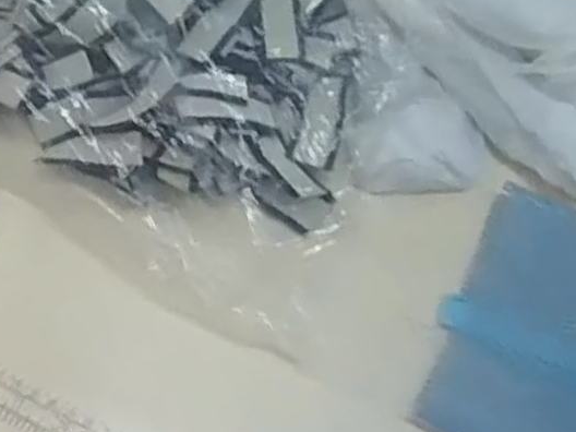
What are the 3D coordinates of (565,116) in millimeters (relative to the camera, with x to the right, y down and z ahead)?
(143, -52, 460)

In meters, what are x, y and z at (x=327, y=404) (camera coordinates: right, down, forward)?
(0.018, 0.094, 0.417)

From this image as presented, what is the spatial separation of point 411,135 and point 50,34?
0.659ft

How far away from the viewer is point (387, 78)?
1.451ft

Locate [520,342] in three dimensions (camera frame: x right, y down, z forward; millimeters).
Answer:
(113, 63, 429)

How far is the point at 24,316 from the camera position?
411mm

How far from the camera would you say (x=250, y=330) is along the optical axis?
405mm

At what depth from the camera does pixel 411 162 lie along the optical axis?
450 millimetres

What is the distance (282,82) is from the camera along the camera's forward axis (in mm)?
457

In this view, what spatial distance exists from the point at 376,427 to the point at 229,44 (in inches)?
8.57

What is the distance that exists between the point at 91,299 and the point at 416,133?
0.192m

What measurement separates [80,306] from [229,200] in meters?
0.095

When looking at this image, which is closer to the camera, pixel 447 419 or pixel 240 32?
pixel 447 419

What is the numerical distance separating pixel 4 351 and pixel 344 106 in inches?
8.58

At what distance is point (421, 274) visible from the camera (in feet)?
1.422

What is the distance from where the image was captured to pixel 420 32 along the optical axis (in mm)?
471

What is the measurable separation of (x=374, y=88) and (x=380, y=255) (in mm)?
87

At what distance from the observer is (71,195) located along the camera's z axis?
0.443 meters

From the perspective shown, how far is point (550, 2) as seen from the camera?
45.4 centimetres
